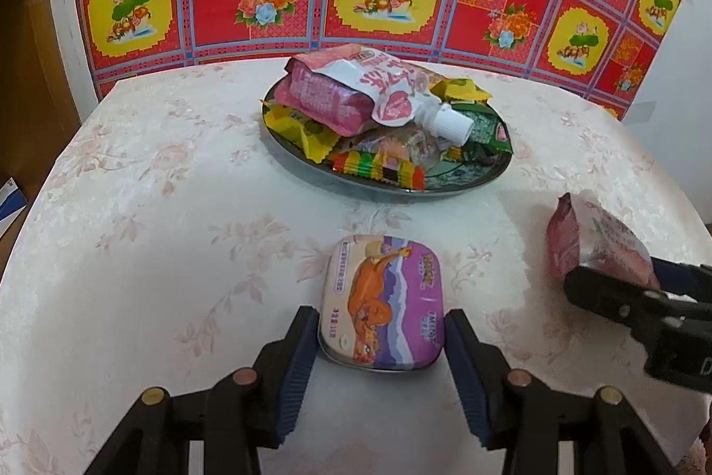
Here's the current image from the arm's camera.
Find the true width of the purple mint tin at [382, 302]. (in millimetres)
48mm or so.
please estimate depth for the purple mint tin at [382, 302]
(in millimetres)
Approximately 120mm.
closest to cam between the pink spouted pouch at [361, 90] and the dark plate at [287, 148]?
The pink spouted pouch.
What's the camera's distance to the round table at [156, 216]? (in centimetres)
Looks like 14.6cm.
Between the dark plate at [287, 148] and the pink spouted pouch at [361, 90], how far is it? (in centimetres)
Roughly 5.4cm in a straight line.
